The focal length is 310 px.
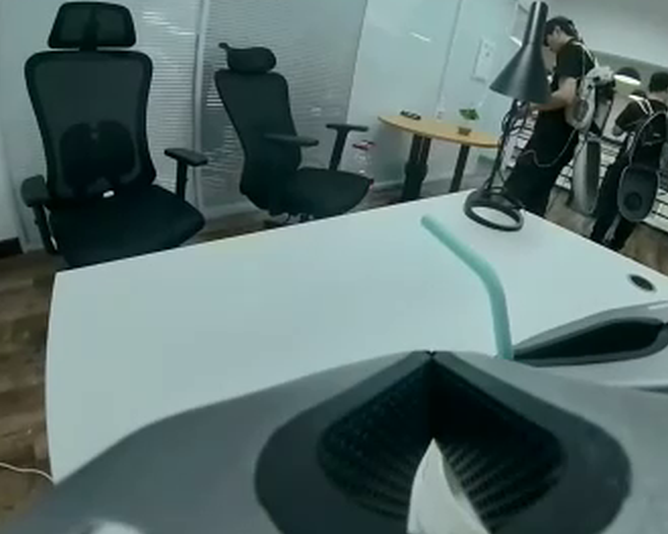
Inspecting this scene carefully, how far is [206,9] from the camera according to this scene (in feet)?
4.244

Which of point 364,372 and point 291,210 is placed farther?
point 291,210

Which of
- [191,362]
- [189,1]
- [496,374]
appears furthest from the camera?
[189,1]

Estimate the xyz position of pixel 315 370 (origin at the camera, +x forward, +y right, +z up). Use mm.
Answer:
(294, -19, -96)

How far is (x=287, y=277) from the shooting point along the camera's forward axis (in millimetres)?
401

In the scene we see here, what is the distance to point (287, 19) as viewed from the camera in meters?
1.507

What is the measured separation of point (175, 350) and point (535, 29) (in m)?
0.803

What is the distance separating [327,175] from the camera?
63.65 inches

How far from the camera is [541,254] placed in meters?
0.486

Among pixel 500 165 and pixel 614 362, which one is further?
pixel 500 165

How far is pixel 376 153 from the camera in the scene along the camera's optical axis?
2423 millimetres

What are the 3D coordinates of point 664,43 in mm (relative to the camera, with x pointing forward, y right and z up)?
(1498, 3579, 2386)

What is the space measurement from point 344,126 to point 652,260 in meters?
2.979

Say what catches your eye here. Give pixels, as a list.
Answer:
- straw (484, 279)

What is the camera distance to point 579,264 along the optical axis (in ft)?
1.497

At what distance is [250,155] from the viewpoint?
4.514 ft

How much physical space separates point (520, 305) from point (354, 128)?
1445mm

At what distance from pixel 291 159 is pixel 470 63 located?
222.1 cm
